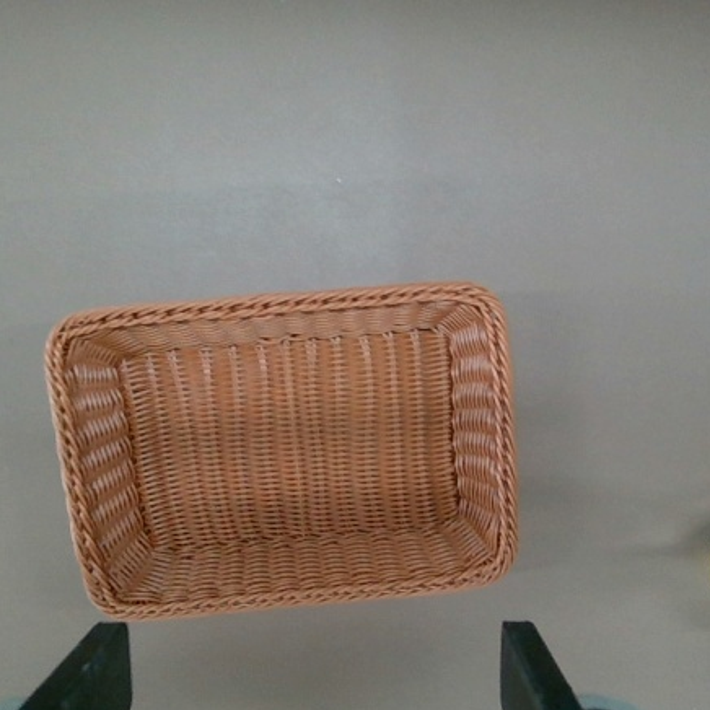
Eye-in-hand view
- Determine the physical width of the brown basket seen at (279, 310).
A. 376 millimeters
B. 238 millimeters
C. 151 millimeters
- B
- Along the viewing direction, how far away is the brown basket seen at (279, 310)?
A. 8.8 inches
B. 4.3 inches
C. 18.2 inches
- C
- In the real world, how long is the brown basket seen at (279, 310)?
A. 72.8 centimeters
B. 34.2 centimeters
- B
